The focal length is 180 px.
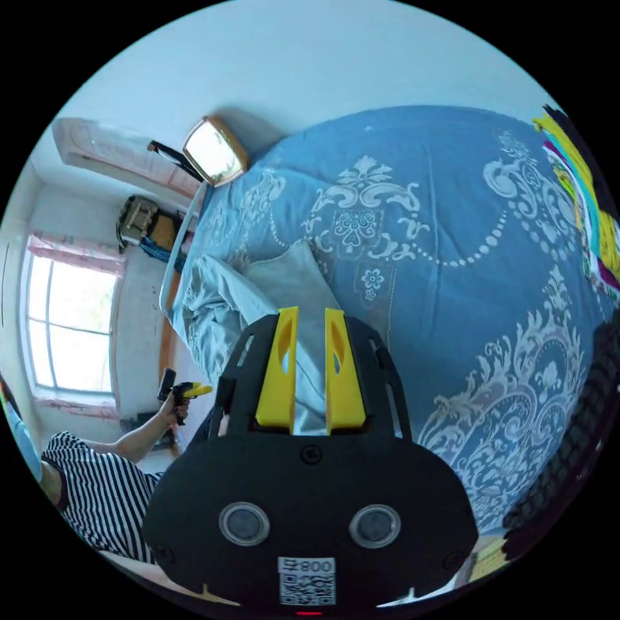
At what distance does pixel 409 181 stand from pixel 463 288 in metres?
0.250

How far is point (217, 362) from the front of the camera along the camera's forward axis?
530mm

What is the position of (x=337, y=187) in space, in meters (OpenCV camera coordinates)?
(0.065, -0.323, 0.390)

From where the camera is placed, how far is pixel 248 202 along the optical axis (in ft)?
2.071

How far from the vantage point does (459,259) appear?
0.230 meters

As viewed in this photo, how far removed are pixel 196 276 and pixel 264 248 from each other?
31.8 cm

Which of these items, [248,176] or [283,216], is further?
[248,176]

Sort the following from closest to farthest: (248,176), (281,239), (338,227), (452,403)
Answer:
(452,403) → (338,227) → (281,239) → (248,176)

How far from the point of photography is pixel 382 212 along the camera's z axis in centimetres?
31.9

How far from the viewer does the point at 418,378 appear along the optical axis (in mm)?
243

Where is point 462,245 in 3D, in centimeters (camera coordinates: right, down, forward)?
(25.2, -11.7, 22.8)

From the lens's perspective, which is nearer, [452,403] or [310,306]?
[452,403]

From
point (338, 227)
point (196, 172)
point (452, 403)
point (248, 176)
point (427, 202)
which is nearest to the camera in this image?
point (452, 403)

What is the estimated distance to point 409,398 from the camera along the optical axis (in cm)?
24.2

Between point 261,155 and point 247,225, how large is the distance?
461mm

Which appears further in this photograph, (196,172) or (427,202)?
(196,172)

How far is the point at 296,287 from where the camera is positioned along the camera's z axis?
0.407 m

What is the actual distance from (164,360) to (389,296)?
154.28 inches

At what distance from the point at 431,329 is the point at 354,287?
0.155m

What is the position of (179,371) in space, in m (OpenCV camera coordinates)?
(-2.123, 0.901, 2.378)

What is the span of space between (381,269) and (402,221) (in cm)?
10.7

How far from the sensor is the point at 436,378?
227 millimetres

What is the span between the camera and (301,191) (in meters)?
0.461
